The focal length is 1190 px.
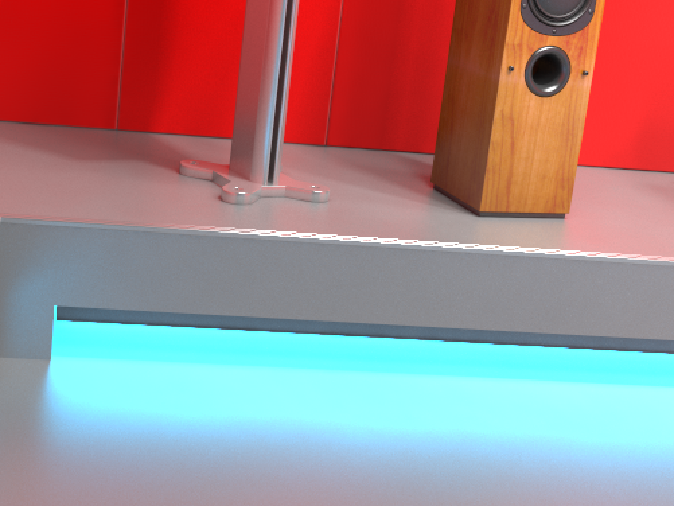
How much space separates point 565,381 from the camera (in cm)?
228

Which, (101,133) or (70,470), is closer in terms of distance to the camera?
(70,470)

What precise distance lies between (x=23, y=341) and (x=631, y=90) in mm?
1653

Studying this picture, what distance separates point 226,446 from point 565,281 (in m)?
0.72

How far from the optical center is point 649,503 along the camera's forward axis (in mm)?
1852

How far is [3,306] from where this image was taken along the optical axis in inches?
79.6

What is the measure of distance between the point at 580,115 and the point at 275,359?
778 millimetres

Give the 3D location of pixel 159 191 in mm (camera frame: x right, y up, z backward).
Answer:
(-340, 117, -2267)

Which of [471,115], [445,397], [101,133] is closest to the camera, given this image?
[445,397]

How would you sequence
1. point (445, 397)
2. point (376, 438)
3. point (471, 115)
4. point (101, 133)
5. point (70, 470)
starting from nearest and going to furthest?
point (70, 470), point (376, 438), point (445, 397), point (471, 115), point (101, 133)

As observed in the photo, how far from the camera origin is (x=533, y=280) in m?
2.19

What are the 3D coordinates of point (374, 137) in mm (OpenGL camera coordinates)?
(90, 278, -2876)

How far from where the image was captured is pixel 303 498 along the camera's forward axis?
1722 millimetres

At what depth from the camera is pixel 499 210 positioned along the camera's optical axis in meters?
2.39

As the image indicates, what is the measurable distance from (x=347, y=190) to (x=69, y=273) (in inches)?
26.3

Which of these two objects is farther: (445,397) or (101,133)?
(101,133)

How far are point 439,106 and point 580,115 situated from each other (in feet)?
1.83

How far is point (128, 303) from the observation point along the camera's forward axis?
81.1 inches

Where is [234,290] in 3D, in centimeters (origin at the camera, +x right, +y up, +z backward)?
(-18, -6, -209)

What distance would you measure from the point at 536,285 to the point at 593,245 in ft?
0.53

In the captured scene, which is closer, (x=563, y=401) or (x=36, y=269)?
(x=36, y=269)

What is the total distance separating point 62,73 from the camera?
2689 mm

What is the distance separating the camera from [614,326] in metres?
2.25
